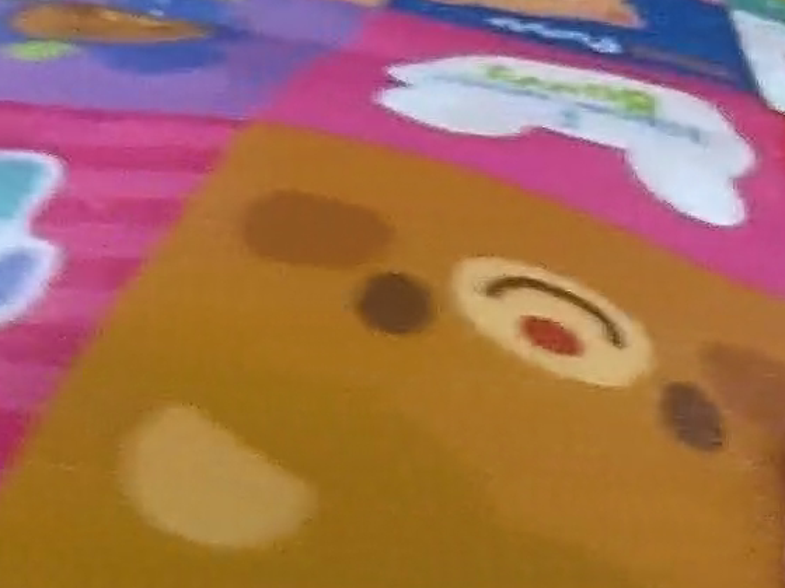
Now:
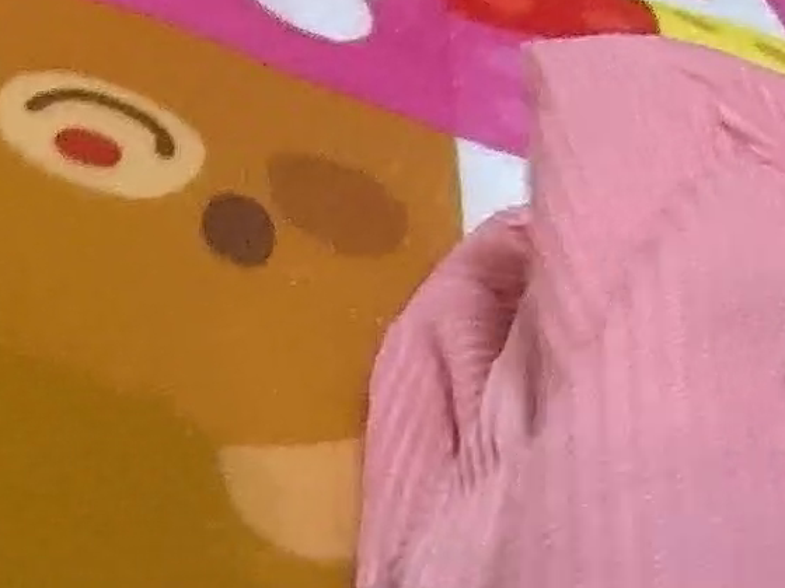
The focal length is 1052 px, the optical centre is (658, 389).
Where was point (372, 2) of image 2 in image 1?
[738, 185]
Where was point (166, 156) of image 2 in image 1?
[618, 345]
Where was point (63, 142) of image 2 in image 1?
[528, 329]
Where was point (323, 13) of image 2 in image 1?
[703, 198]
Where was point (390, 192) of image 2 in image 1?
out of view
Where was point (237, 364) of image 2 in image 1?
[718, 542]
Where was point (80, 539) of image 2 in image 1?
out of view
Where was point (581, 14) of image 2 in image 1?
out of view
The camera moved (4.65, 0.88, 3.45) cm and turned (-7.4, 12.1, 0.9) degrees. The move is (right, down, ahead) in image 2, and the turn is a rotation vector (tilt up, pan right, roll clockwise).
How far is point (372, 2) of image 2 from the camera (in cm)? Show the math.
Match in image 1: (738, 185)
Lens distortion: too large to triangulate
Estimated depth ≈ 33.8 cm
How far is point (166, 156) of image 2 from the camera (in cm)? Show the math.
Match in image 1: (618, 345)
Lens distortion: too large to triangulate
Estimated depth ≈ 21.6 cm
